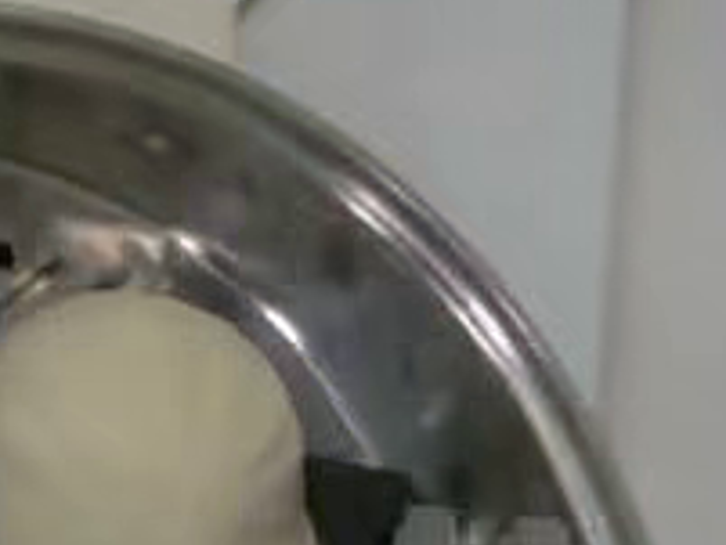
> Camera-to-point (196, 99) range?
Approximately 230 mm
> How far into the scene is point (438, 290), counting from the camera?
Approximately 253 mm
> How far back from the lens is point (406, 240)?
Approximately 247 mm
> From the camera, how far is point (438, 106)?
Approximately 550 mm
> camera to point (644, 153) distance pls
Approximately 610 mm
